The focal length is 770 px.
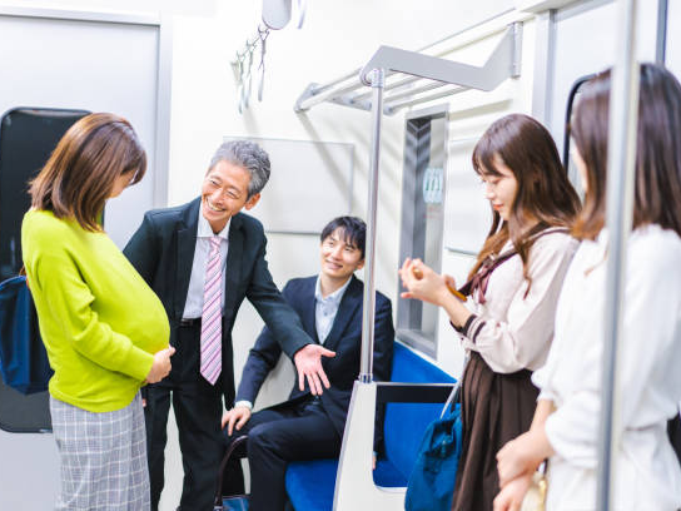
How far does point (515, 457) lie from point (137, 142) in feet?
4.75

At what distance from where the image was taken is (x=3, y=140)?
335cm

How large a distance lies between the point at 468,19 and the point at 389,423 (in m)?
1.60

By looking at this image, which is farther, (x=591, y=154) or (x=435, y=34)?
(x=435, y=34)

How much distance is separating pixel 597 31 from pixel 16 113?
2474 millimetres

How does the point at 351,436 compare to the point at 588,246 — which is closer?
the point at 588,246

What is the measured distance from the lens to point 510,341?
5.10 ft

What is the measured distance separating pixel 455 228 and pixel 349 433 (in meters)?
0.97

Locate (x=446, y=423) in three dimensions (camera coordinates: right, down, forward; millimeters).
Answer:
(246, 391, 1776)

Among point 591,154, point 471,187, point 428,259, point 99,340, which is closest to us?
point 591,154

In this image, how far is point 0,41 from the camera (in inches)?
131

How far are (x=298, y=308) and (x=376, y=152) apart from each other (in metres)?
1.25

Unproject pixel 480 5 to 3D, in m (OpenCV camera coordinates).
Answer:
(0.49, -0.87, 2.66)

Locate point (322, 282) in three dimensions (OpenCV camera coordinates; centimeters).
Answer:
(-8, 11, 324)

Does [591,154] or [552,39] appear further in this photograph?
[552,39]

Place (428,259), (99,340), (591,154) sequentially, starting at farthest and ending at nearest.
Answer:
1. (428,259)
2. (99,340)
3. (591,154)

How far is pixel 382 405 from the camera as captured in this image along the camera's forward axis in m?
3.13

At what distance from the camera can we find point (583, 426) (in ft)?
3.75

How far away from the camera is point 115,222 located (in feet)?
11.5

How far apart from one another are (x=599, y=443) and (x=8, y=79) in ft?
10.2

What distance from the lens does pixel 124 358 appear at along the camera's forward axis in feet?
7.02

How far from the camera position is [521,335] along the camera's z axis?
1.54m

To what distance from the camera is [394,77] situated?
342 cm
